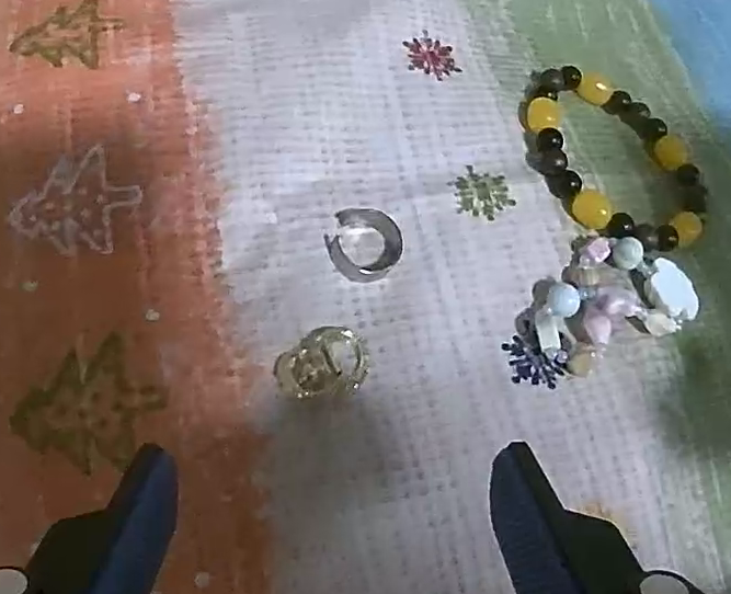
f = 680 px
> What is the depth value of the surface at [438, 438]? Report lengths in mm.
183 millimeters
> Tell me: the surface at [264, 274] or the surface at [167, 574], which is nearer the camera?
the surface at [167, 574]
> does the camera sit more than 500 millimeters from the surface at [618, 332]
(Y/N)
N
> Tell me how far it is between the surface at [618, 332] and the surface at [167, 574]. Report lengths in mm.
155 millimeters
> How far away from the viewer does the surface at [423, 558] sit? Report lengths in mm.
167 millimeters
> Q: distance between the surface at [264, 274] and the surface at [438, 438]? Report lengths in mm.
68 millimeters
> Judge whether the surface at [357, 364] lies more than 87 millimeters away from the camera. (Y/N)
Y
